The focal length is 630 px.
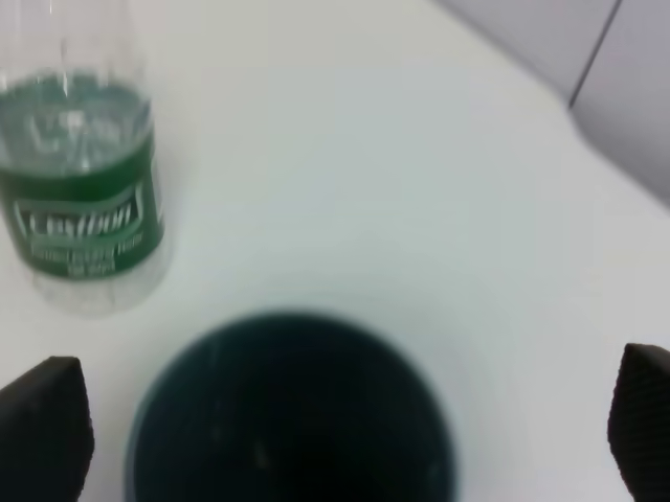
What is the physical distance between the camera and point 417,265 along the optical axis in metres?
0.32

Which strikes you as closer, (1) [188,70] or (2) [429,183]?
(2) [429,183]

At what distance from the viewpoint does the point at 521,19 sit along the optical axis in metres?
0.46

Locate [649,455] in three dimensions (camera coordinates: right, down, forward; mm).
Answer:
(55, 35, 110)

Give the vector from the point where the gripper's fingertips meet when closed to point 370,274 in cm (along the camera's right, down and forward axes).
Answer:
(1.4, -2.1, 19.2)

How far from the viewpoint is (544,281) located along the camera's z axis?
0.32 meters

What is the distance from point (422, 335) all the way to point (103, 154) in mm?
155

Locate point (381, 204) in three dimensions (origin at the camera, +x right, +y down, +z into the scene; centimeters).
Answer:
(2.7, -2.8, 34.8)

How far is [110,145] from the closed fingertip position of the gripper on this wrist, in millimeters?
151

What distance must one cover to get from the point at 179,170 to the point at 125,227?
0.344 ft

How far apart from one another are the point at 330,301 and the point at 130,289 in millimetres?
89

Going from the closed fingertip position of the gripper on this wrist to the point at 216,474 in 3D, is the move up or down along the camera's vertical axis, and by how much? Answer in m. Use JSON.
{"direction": "down", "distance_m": 0.047}

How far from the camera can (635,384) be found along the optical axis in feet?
0.37

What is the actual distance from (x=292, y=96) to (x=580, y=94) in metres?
0.20

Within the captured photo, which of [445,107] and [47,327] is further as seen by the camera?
[445,107]

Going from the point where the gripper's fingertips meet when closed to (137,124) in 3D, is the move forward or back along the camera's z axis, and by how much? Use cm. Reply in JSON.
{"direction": "forward", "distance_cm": 11.1}

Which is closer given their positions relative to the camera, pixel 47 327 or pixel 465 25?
pixel 47 327

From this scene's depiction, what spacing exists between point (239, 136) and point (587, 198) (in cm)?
20.7

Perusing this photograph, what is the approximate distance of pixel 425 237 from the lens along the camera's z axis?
13.12 inches

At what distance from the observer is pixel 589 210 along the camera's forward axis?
0.36 m

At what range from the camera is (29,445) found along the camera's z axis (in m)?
0.10

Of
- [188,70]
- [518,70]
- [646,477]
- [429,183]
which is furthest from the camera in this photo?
[518,70]

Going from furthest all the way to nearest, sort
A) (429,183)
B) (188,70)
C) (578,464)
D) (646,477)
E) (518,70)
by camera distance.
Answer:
(518,70)
(188,70)
(429,183)
(578,464)
(646,477)

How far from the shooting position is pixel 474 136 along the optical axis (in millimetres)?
399

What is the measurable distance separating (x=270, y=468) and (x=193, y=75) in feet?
0.90

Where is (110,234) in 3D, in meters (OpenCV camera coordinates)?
(-0.086, -0.008, 0.246)

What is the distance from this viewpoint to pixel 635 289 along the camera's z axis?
0.32 metres
